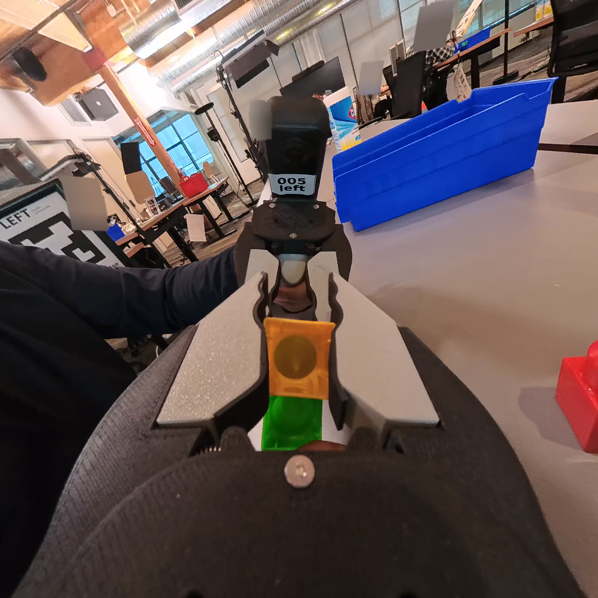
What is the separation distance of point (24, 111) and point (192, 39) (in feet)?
9.781

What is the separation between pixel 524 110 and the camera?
315 millimetres

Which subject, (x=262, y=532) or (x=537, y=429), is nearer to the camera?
(x=262, y=532)

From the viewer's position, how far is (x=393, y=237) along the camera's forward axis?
1.242 feet

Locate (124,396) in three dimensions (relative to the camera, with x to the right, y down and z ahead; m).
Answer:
(-0.047, 0.026, 0.068)

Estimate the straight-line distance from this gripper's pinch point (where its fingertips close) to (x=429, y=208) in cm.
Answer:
35.0

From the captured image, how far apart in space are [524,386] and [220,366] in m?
0.193

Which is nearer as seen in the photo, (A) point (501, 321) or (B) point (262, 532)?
(B) point (262, 532)

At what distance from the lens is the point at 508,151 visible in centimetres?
34.8

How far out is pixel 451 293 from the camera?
0.811ft

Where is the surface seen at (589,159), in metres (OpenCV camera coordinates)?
(0.374, -0.180, 0.324)

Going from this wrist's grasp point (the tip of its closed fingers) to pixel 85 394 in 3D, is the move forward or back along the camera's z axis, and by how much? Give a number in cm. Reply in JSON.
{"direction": "forward", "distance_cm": 18.1}

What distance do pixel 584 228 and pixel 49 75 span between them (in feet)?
20.695

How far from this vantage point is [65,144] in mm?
4180

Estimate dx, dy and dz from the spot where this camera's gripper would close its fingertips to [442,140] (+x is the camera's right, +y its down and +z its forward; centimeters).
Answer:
(19.4, -19.9, 18.6)

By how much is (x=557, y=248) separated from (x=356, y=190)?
249mm

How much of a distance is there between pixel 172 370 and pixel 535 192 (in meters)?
0.443

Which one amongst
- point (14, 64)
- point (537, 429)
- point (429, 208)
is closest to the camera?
point (537, 429)

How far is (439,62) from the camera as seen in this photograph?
10.672 feet

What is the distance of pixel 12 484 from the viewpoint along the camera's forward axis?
243 mm

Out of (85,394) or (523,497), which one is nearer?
(523,497)

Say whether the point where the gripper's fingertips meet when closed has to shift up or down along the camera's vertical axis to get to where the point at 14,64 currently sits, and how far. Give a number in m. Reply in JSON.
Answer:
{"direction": "up", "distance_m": 3.312}

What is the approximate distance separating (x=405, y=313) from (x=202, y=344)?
0.716 ft

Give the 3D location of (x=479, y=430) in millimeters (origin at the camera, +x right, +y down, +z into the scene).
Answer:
(44, 32, 61)

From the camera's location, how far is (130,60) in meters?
4.188

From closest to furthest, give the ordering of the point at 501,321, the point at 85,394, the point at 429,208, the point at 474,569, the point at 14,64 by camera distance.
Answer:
the point at 474,569, the point at 501,321, the point at 85,394, the point at 429,208, the point at 14,64

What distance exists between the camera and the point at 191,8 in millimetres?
3201
